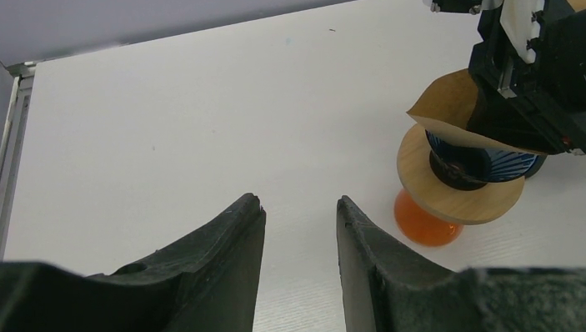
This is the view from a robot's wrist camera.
1. How much farther into the scene does the spot at (426, 80) lie than the spot at (542, 255)? Answer in m.
0.151 meters
2. Compared with the spot at (57, 206), is the spot at (372, 259) farther from the camera?
no
3. Give me the depth of the spot at (348, 229). Answer in m.
0.104 meters
